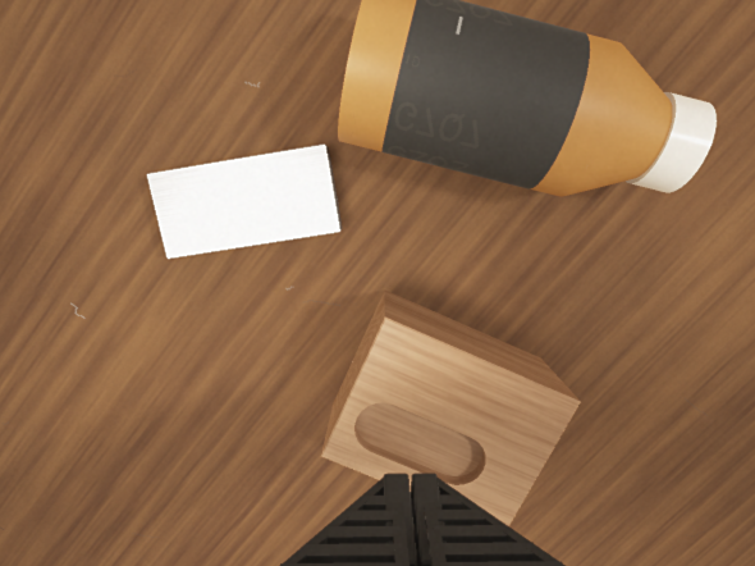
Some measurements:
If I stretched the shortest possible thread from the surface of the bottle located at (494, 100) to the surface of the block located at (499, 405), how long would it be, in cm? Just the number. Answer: 5
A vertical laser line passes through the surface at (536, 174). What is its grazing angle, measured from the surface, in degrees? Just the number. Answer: 31
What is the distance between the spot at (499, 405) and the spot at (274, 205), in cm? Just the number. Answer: 11
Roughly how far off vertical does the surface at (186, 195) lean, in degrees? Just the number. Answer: 90
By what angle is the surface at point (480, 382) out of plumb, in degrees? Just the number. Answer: 90
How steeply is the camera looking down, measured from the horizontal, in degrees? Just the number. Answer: 80
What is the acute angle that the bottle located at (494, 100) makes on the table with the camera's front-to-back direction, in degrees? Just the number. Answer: 80
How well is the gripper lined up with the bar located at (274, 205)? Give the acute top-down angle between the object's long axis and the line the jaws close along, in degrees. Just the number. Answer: 8
